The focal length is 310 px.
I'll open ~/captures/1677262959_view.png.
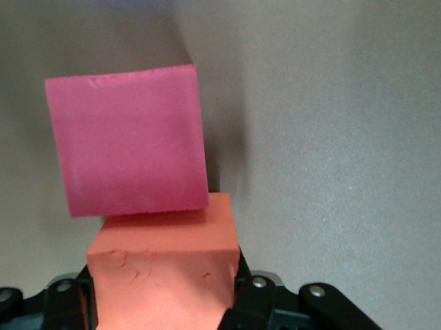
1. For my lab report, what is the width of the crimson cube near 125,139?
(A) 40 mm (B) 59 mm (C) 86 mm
B
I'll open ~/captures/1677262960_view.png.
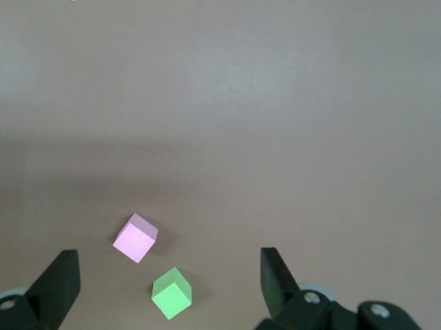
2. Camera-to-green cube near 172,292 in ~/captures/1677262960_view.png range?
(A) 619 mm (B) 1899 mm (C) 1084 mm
A
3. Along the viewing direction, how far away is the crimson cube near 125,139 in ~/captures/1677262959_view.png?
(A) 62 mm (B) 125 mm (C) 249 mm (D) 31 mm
B
